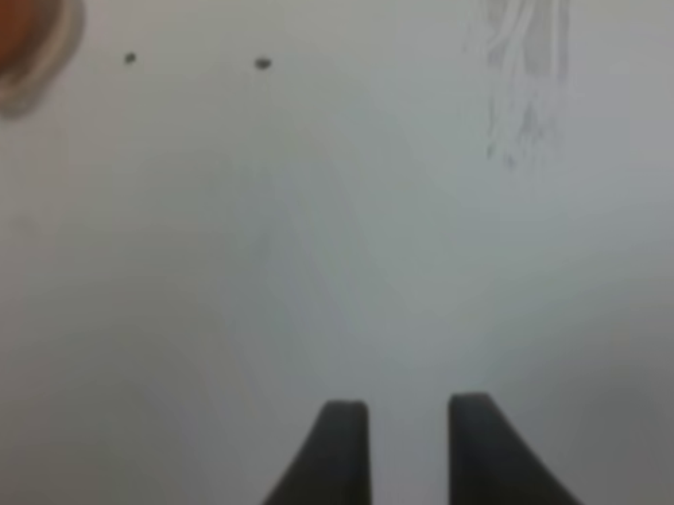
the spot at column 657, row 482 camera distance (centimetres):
33.1
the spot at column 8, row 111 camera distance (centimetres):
42.6
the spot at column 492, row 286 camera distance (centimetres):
37.1
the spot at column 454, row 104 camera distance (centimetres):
41.5
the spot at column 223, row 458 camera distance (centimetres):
34.5
